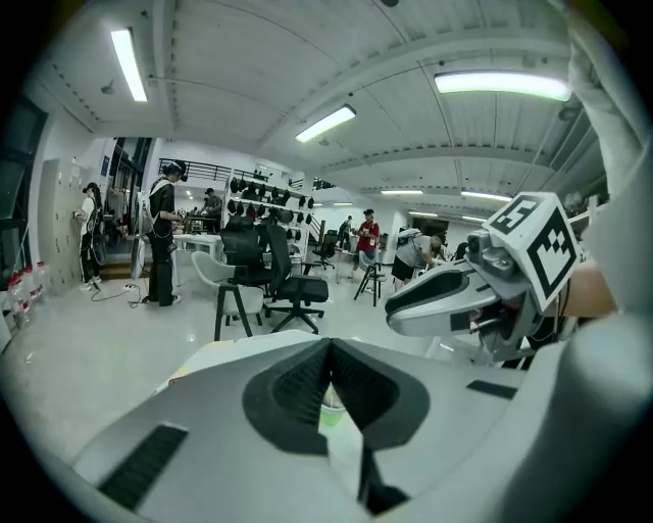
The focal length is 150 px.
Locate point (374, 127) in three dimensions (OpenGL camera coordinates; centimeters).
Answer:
(77.8, 218.0, -195.7)

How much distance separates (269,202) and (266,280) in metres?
2.142

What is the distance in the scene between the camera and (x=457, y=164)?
7.249 ft

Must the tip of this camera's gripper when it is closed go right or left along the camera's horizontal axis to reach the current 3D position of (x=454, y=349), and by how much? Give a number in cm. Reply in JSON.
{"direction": "right", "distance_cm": 151.5}

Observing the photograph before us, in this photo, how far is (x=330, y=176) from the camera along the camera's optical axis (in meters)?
4.081

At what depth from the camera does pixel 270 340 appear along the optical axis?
1.239 ft

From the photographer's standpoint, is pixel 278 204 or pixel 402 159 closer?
pixel 402 159

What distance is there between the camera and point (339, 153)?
3041mm

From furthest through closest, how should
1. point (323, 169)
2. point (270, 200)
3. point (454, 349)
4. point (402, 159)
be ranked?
point (323, 169) → point (270, 200) → point (402, 159) → point (454, 349)

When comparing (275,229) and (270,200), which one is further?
(270,200)

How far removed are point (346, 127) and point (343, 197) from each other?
2.664 metres

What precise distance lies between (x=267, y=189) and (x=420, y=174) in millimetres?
3573

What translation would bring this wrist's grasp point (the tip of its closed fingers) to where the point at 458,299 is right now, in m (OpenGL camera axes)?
(0.110, 0.020, -0.001)

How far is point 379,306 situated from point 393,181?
11.976 ft

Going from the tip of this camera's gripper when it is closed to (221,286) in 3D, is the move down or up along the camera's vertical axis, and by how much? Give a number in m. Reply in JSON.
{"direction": "down", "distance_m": 0.094}

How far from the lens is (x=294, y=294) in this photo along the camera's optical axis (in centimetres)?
130.0

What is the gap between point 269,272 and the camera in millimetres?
1791

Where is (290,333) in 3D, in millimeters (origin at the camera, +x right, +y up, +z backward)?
(-107, -210, -424)

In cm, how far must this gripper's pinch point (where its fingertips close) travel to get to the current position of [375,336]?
174.5

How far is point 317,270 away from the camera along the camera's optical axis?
12.719ft

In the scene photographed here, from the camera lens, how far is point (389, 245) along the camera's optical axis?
472.6 cm

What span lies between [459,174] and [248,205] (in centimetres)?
451.0

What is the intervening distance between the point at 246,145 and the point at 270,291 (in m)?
3.382

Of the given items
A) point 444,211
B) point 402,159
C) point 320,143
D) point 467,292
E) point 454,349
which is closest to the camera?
point 467,292

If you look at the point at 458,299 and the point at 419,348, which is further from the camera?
the point at 419,348

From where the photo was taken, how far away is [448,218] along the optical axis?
4334 mm

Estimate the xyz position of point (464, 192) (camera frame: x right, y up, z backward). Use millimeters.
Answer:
(3090, 1562, -2593)
